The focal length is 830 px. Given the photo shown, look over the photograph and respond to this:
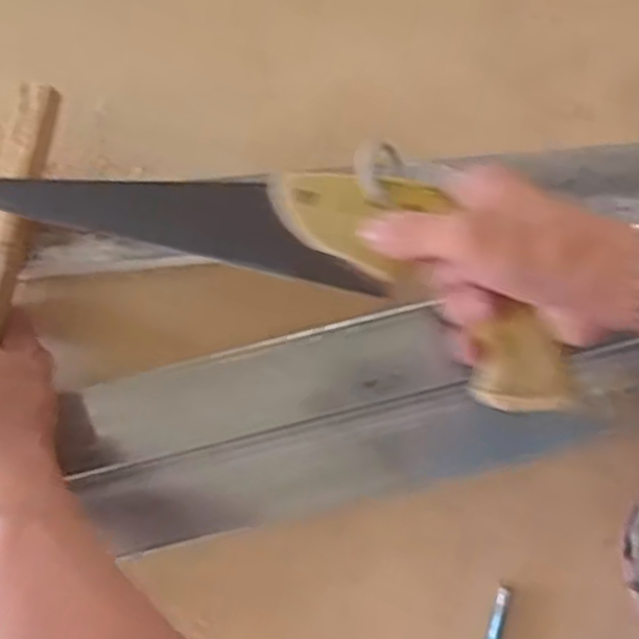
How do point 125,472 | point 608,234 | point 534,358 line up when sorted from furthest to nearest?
point 125,472, point 534,358, point 608,234

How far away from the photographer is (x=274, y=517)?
1.613 feet

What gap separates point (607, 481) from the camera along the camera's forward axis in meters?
0.491

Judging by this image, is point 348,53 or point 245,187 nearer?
point 245,187

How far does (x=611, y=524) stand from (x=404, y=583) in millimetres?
127

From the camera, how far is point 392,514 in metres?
0.495

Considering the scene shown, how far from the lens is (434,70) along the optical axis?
1.785ft

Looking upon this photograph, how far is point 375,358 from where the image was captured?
485mm

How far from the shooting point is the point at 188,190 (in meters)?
0.459

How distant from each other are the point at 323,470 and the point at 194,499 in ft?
0.248

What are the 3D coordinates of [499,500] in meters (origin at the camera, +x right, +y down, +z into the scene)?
(0.107, 0.107, 0.496)

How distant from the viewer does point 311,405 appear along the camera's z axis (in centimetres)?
48.5

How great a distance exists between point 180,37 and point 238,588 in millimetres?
348

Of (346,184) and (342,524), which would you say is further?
(342,524)

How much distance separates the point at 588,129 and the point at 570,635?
0.315 m

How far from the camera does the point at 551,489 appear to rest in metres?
0.494

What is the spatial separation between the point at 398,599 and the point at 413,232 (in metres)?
0.223

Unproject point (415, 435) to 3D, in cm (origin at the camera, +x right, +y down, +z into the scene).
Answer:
(5.6, 6.8, 48.7)

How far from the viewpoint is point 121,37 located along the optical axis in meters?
0.540

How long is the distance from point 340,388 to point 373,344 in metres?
0.032

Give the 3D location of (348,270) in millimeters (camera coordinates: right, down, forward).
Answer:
(15, -26, 442)

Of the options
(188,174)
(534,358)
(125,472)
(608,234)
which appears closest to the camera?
(608,234)

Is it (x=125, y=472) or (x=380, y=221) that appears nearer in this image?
(x=380, y=221)
